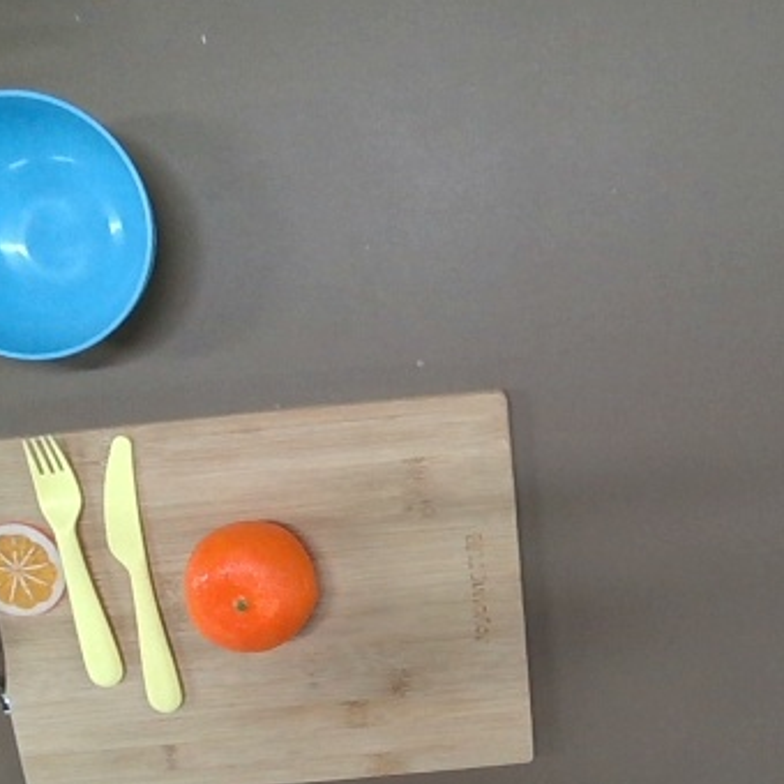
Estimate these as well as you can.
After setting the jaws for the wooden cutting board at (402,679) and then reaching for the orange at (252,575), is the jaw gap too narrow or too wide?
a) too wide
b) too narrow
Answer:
a) too wide
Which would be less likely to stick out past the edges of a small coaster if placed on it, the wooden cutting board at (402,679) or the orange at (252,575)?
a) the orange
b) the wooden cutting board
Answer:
a) the orange
